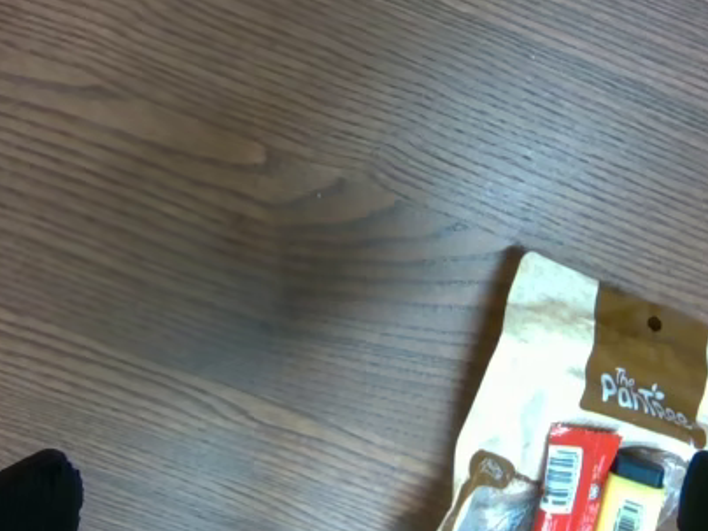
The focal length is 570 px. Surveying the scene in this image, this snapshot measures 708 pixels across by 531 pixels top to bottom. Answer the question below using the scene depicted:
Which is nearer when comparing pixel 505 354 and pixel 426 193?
pixel 505 354

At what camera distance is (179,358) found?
0.966ft

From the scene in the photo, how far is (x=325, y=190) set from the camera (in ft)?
0.908

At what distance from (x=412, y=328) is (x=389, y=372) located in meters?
0.026

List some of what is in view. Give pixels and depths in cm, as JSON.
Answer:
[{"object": "bag", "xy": [596, 423], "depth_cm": 25.4}]

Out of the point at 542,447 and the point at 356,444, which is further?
the point at 356,444

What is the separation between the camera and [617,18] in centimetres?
25.9

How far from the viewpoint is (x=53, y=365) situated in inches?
11.70

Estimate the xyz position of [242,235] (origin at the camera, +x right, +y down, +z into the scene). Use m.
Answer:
(-0.055, -0.014, 0.282)

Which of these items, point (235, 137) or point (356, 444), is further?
point (356, 444)

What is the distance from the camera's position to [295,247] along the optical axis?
28.2 centimetres

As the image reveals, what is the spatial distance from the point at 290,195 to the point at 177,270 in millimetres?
68

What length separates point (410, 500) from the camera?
1.005ft

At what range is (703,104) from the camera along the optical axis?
265 millimetres

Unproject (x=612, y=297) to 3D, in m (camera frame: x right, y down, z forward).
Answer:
(0.126, 0.015, 0.275)

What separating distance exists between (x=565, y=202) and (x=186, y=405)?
0.716 feet

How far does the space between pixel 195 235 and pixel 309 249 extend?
56 mm

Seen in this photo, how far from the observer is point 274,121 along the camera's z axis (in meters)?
0.271
